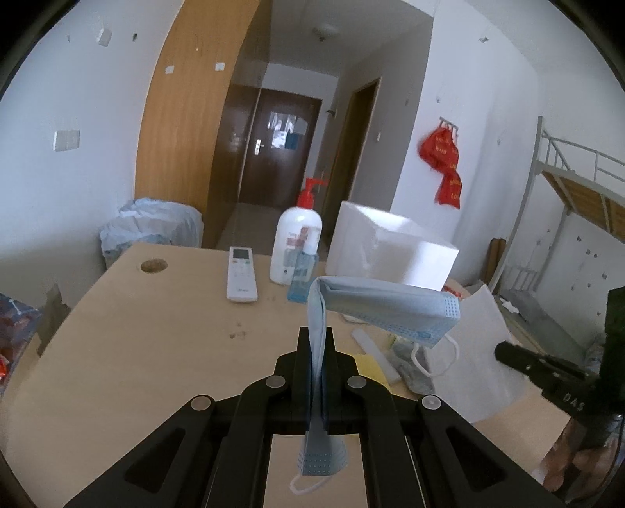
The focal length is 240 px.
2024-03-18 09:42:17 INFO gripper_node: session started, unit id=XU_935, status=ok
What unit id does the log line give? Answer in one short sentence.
The unit id in the log line is XU_935.
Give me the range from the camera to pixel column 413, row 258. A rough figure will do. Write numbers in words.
Thirty-four centimetres.
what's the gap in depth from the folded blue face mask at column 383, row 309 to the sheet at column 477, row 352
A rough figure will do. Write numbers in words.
Five centimetres.
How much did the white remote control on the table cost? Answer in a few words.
Can't tell from the photo.
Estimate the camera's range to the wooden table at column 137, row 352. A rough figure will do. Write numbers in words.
Twenty-three centimetres.
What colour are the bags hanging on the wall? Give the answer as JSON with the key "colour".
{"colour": "red"}
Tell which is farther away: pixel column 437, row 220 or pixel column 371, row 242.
Pixel column 437, row 220.
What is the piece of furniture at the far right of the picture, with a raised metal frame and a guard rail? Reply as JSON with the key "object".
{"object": "bunk bed"}
